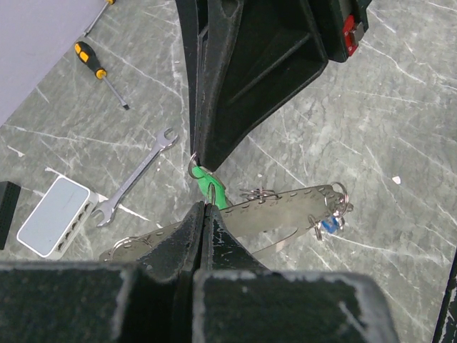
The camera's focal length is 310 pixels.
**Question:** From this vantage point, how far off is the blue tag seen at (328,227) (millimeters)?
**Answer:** Estimated at 346 mm.

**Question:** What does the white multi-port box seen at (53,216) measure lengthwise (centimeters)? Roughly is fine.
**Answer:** I'd put the white multi-port box seen at (53,216) at 10 cm.

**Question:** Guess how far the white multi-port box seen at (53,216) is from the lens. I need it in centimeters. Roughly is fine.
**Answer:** Looks like 42 cm.

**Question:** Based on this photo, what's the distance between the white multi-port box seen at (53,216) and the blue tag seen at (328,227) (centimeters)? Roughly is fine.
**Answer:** 35 cm or so.

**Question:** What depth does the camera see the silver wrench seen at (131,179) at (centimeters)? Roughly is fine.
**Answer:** Estimated at 44 cm.

